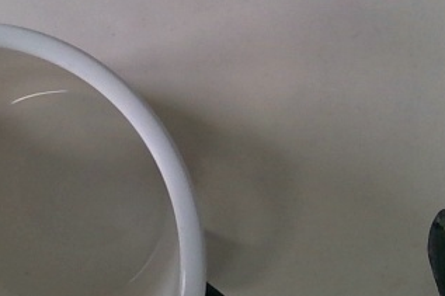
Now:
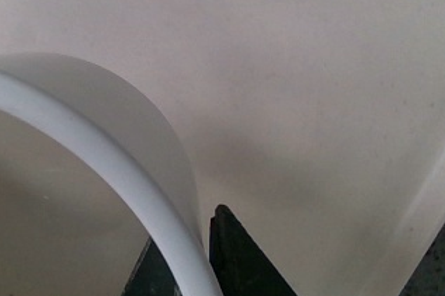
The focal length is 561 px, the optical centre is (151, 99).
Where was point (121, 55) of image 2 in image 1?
[202, 35]
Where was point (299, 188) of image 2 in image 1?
[405, 145]
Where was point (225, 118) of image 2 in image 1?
[317, 84]
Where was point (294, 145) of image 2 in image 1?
[392, 101]
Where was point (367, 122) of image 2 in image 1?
out of view
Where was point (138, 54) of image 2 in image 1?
[219, 31]
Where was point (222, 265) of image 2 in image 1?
on the gripper
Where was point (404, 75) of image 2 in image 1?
out of view
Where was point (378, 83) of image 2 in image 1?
out of view
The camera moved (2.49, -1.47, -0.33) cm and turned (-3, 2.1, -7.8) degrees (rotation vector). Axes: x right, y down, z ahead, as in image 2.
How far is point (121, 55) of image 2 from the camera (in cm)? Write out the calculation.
Match in image 1: (202, 35)
Lens distortion: small
With the camera's turn undone = (202, 35) rotated by (3, -2.1, 7.8) degrees = (192, 12)
Parallax in x = 192 - 121 = 71 px
Pixels from centre = 192 - 151 = 41 px
Depth = (focal length * move right - pixels from centre * move ahead) / parallax = (561 * 2.49 - 41 * (-0.33)) / 71 = (1396.89 - (-13.53)) / 71 = 1410.42 / 71 = 19.9 cm
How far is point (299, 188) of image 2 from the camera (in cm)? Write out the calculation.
Match in image 1: (405, 145)
Lens distortion: small
With the camera's turn undone = (405, 145) rotated by (3, -2.1, 7.8) degrees = (373, 147)
Parallax in x = 373 - 299 = 74 px
Pixels from centre = 373 - 151 = 222 px
Depth = (focal length * move right - pixels from centre * move ahead) / parallax = (561 * 2.49 - 222 * (-0.33)) / 74 = (1396.89 - (-73.26)) / 74 = 1470.15 / 74 = 19.9 cm
